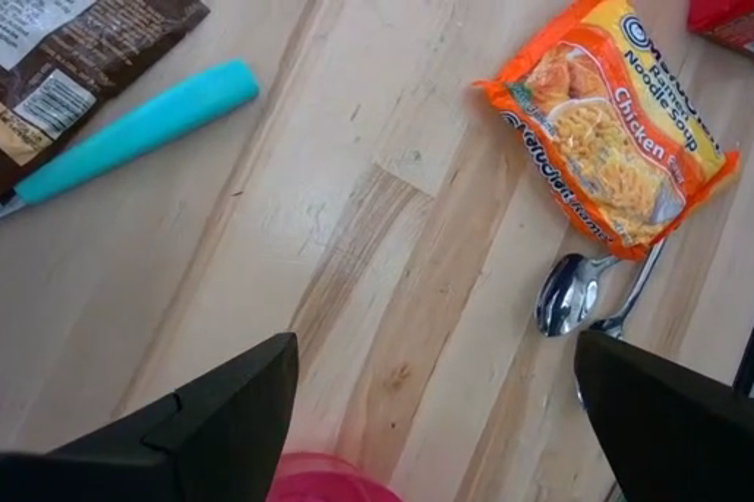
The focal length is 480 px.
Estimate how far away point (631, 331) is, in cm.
31.2
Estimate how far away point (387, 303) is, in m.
0.255
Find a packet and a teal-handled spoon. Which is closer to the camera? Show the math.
Packet: pixel (631, 160), depth ≈ 25.6 cm
Teal-handled spoon: pixel (221, 88), depth ≈ 21.2 cm
Compare the depths: 21.2 < 25.6
Closer to the camera: teal-handled spoon
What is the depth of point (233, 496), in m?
0.075
